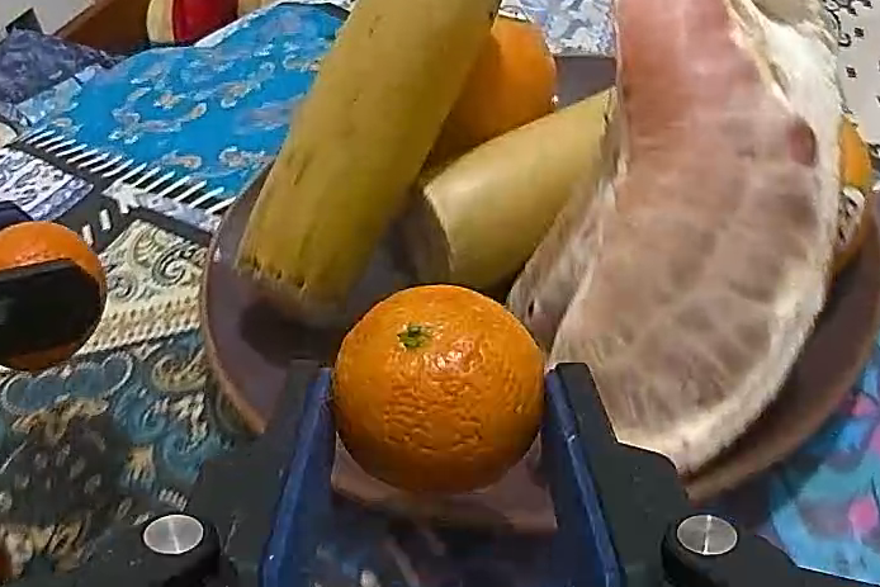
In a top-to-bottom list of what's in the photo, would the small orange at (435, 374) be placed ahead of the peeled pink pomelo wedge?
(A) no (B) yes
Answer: A
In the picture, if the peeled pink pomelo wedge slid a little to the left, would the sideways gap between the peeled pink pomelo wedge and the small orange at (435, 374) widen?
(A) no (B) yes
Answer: A
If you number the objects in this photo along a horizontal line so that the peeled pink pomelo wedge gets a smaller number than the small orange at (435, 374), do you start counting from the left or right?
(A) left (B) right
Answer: B
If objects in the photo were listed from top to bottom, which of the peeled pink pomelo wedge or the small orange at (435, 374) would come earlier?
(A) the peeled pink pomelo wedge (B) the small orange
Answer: A
